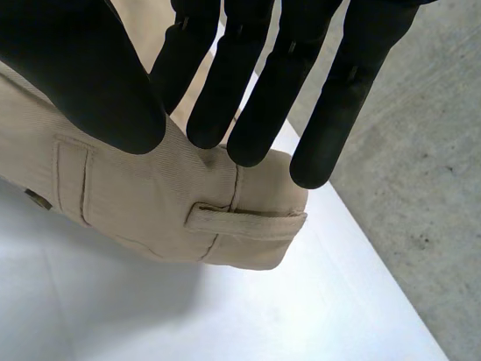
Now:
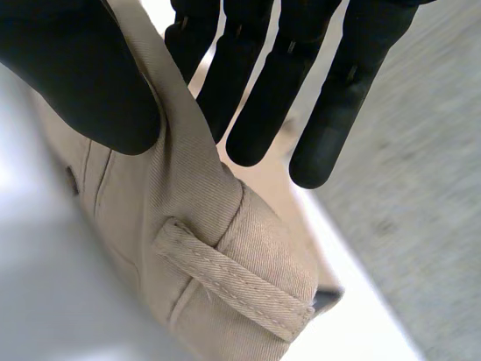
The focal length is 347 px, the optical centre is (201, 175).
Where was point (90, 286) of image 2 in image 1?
[105, 343]
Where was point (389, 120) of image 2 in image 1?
[430, 130]
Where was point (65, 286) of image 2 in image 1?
[83, 344]
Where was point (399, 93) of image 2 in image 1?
[442, 101]
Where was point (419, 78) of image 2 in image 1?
[464, 85]
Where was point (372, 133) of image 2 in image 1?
[411, 143]
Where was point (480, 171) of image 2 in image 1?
out of view
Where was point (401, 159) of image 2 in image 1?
[443, 171]
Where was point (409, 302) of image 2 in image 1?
[450, 320]
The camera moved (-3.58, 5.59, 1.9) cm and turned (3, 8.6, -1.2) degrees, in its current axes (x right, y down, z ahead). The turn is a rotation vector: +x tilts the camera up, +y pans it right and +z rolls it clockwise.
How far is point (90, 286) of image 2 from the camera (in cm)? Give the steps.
In image 1: (105, 343)
Lens distortion: small
Without the rotation = (105, 343) rotated by (-3, -8.6, 1.2) degrees = (38, 374)
Shift in y = 374 - 286 = 88 px
Pixels from centre = 374 - 175 = 199 px
Depth = (focal length * move down - pixels from centre * move ahead) / shift = (347 * 5.59 - 199 * 1.9) / 88 = (1939.73 - 378.1) / 88 = 1561.63 / 88 = 17.7 cm
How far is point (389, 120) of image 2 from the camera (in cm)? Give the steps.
In image 1: (430, 130)
Lens distortion: small
Without the rotation = (430, 130) rotated by (-3, -8.6, 1.2) degrees = (361, 155)
Shift in y = 155 - 120 = 35 px
Pixels from centre = 155 - 175 = -20 px
Depth = (focal length * move down - pixels from centre * move ahead) / shift = (347 * 5.59 - (-20) * 1.9) / 35 = (1939.73 - (-38)) / 35 = 1977.73 / 35 = 56.5 cm
